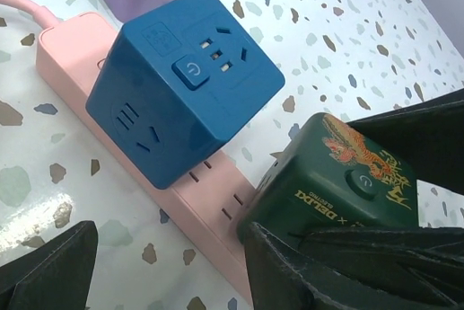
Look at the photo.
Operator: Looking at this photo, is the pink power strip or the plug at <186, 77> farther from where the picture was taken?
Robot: The pink power strip
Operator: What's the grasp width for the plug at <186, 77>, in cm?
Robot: About 8.0 centimeters
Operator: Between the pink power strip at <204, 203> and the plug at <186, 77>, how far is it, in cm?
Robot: About 7.8 centimeters
